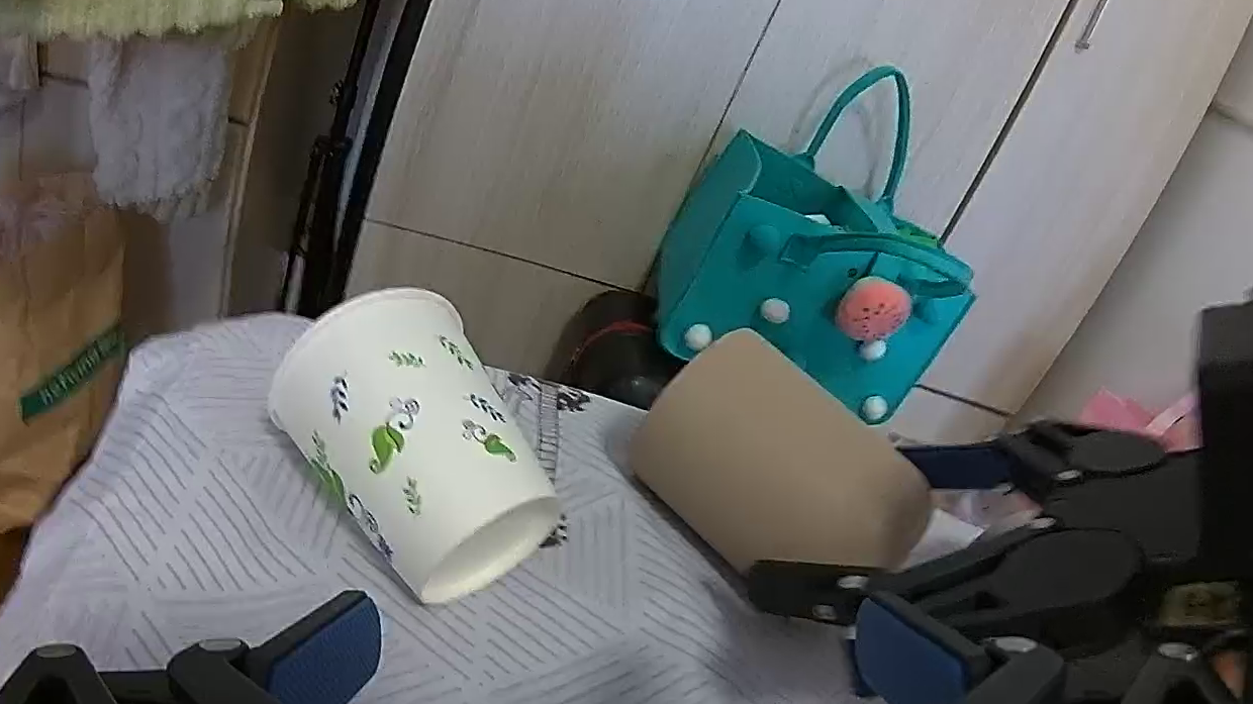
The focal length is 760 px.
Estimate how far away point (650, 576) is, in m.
0.276
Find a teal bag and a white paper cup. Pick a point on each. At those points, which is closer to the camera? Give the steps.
Teal bag: pixel (814, 294), depth ≈ 70.0 cm
White paper cup: pixel (410, 433), depth ≈ 20.5 cm
Comparison: 20.5 < 70.0
Closer: white paper cup
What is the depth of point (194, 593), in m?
0.189
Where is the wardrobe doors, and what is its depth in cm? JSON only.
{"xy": [905, 0], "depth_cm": 70.2}
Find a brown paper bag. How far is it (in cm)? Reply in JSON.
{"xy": [9, 343], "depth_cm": 59.3}
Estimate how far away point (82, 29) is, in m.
0.331
